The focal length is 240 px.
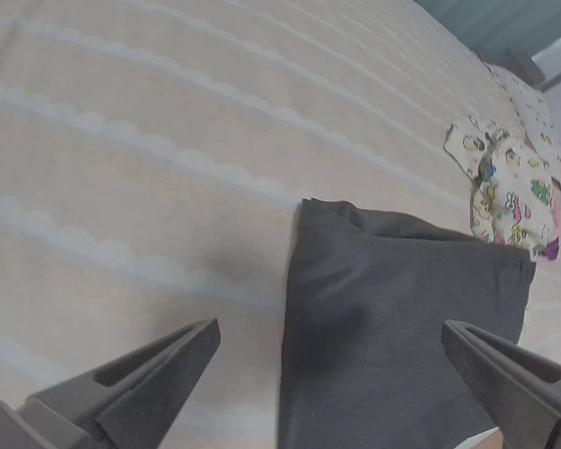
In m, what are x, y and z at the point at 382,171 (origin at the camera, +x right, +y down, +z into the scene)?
(0.105, -0.055, 0.234)

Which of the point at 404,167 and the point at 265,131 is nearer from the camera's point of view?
the point at 265,131

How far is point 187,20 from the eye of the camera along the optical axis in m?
0.202

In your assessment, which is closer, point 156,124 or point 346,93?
point 156,124

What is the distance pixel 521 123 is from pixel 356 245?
3.745ft

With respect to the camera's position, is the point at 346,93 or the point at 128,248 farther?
the point at 346,93

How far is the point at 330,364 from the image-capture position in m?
0.139

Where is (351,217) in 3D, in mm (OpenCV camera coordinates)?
(54, -5, 182)

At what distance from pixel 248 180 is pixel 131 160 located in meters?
0.083

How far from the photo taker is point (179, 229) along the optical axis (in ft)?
0.495

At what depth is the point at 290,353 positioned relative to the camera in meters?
0.136

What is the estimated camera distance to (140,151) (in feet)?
0.509

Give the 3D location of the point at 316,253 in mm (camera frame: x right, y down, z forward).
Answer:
(24, 20, 162)

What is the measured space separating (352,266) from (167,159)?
149 millimetres

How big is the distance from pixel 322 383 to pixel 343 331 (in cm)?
3.6

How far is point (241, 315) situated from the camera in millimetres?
147

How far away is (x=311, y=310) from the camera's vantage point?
147mm

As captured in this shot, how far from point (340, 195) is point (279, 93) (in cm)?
11.4

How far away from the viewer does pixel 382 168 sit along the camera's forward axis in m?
0.235

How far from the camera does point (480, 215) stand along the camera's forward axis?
0.268 metres

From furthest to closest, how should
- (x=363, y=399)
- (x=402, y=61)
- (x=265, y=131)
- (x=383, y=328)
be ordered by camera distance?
(x=402, y=61), (x=265, y=131), (x=383, y=328), (x=363, y=399)

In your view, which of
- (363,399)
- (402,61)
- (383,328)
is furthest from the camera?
(402,61)

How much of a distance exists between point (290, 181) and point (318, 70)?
15.9cm
